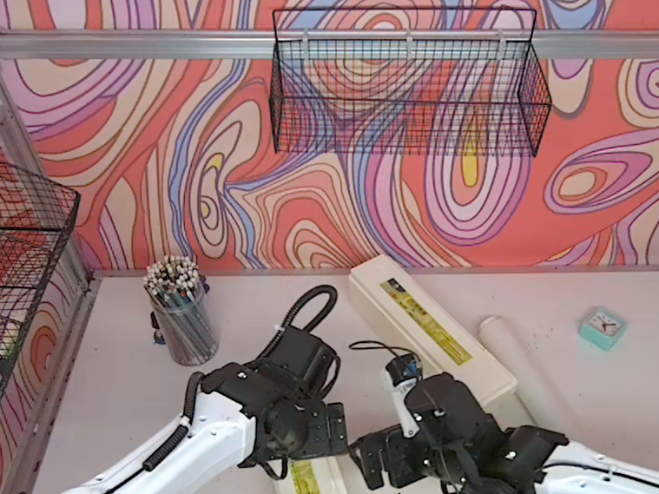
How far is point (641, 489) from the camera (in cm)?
52.4
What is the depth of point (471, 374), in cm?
97.6
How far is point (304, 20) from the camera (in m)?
0.908
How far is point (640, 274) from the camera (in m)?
1.259
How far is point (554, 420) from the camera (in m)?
0.997
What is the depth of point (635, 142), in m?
1.066
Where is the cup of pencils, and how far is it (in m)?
(179, 288), 0.956 m
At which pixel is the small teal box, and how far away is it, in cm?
(602, 328), 111.2 cm
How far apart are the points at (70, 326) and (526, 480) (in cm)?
93.8
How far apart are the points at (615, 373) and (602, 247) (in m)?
0.279
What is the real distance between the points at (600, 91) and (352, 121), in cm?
39.1
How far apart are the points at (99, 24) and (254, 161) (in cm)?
30.4
